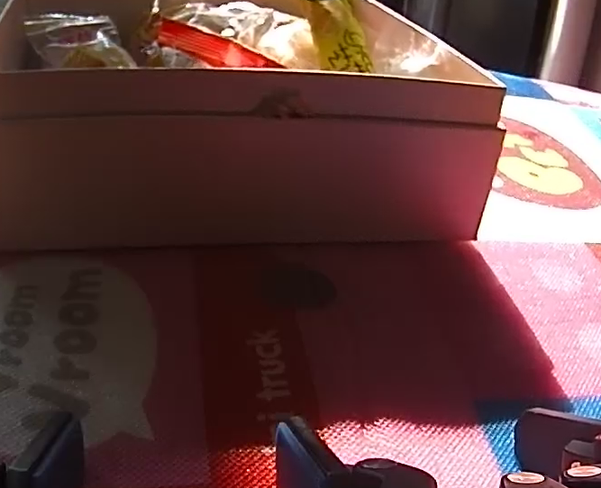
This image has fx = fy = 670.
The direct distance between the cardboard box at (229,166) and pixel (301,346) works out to 2.6 inches.
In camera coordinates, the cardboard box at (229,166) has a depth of 9.1 inches.
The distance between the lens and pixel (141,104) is 8.3 inches.
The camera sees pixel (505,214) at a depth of 12.3 inches.
